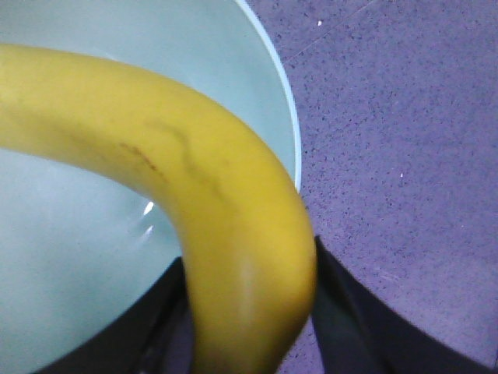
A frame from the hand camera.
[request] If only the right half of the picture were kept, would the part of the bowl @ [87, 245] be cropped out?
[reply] yes
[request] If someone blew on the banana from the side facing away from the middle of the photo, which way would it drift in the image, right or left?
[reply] right
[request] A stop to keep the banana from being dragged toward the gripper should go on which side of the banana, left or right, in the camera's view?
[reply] right
